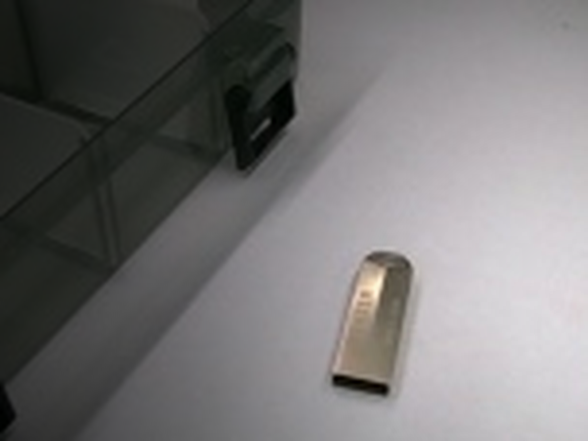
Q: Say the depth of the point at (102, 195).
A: ~182 mm
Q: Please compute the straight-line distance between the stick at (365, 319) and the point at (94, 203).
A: ~65 mm
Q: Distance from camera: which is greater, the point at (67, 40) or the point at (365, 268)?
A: the point at (67, 40)
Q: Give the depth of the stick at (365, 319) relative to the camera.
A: ~188 mm
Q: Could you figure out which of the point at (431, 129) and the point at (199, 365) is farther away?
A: the point at (431, 129)
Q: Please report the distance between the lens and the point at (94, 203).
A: ~180 mm
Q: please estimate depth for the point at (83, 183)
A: ~173 mm
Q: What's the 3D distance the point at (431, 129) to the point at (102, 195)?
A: ~105 mm
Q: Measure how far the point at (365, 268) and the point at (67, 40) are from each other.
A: ~106 mm
